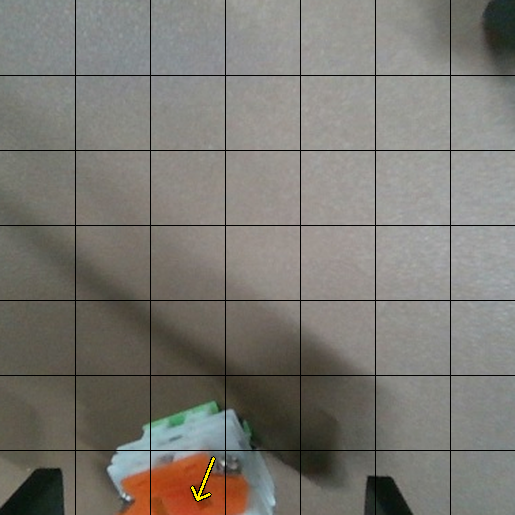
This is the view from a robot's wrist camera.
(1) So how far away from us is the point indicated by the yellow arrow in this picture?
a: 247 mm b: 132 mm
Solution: b: 132 mm
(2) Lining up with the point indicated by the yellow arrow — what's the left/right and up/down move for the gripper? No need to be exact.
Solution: Left by 2 mm / up by 17 mm.
